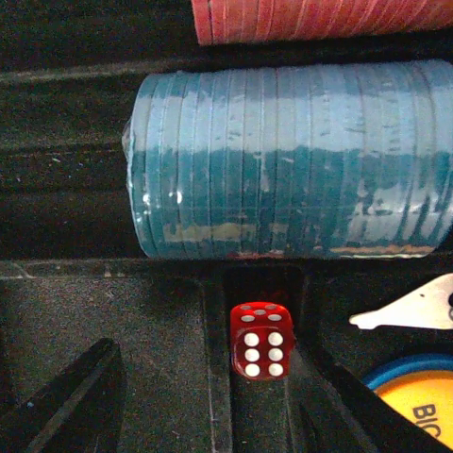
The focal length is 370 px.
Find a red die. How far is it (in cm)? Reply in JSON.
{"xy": [261, 332], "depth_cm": 9.3}
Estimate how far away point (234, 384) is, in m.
0.109
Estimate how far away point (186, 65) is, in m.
0.081
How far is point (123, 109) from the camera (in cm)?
9.1
